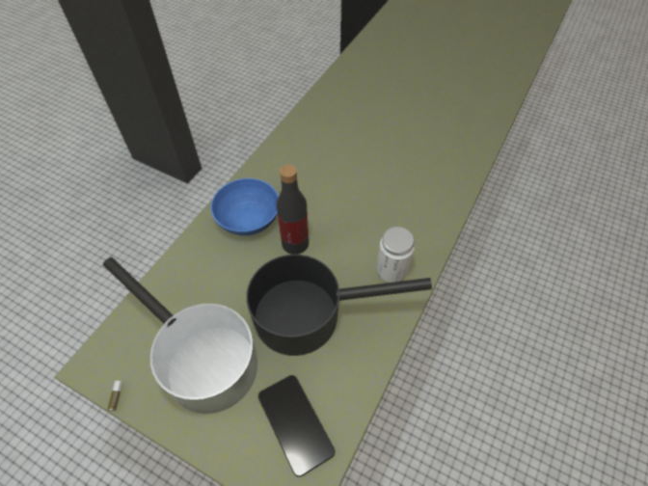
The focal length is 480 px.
Input: What depth does the camera see the bottle near column 292, row 213 at? Reply in plain English.
Output: Estimated at 36.2 inches.
Input: Give me the depth of the point at column 242, row 71. Reply in plain English.
Output: About 103.9 inches.
Input: delta depth the bowl near column 245, row 206 vs the battery near column 115, row 395? Reply in plain English.
Output: About 9.8 inches further away.
Input: camera-to-point at column 546, row 248 minus camera-to-point at column 386, row 237? Reply in plain English.
Output: 41.6 inches behind.
Input: Depth-wise, the point at column 352, row 292 or the point at column 65, row 456: which comes first? Reply in plain English.
Output: The point at column 352, row 292.
